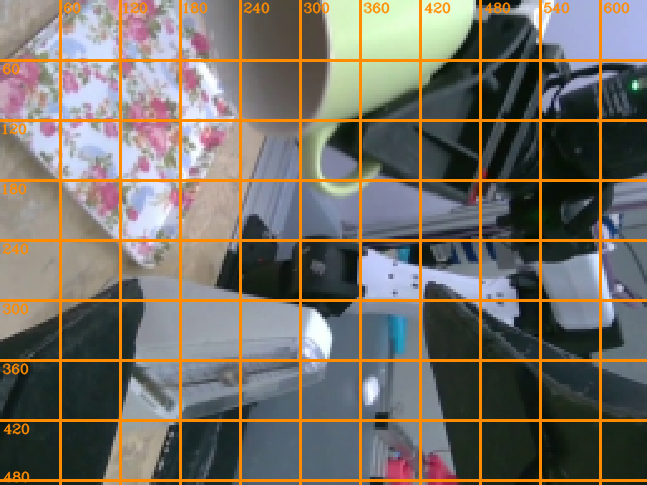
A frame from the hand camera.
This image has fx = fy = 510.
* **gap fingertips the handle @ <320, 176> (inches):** 3.4
